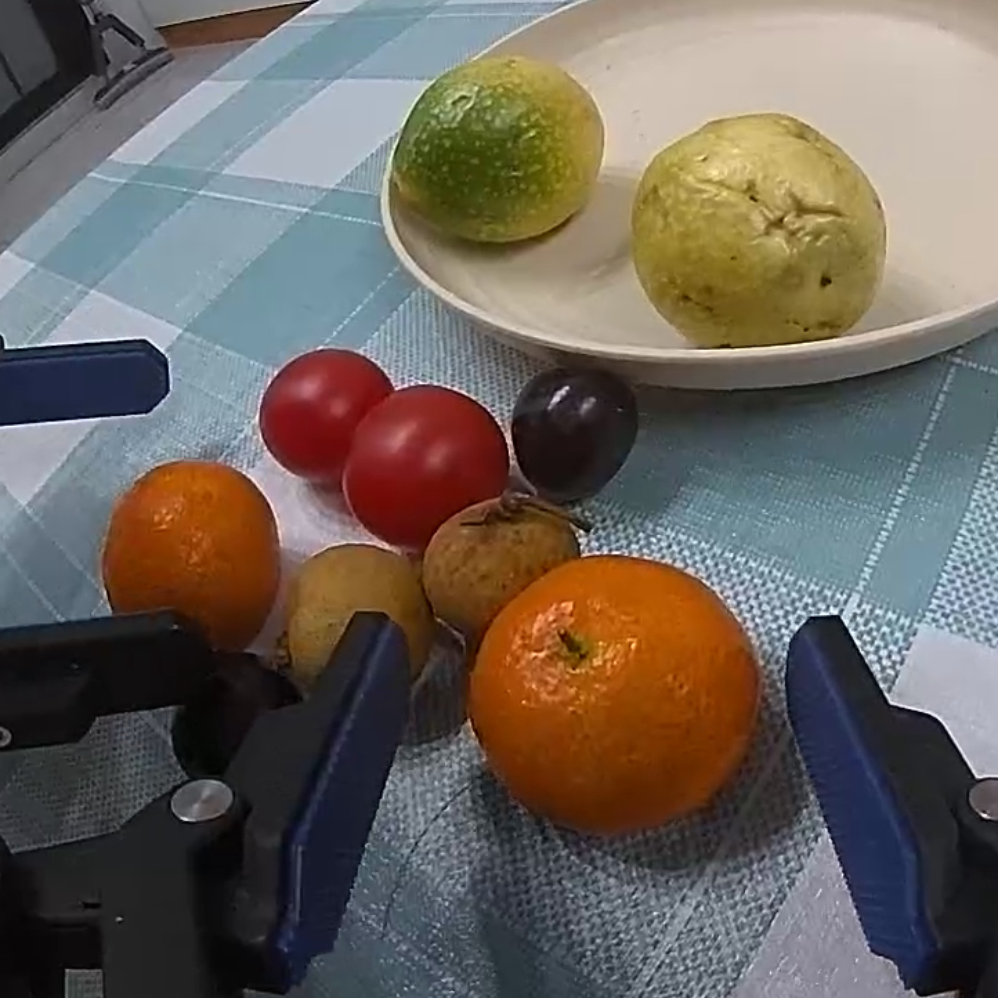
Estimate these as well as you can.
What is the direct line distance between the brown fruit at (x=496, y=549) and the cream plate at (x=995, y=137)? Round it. Around 17 cm.
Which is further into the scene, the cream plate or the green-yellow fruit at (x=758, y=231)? The cream plate.
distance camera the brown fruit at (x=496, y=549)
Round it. Around 13 cm.
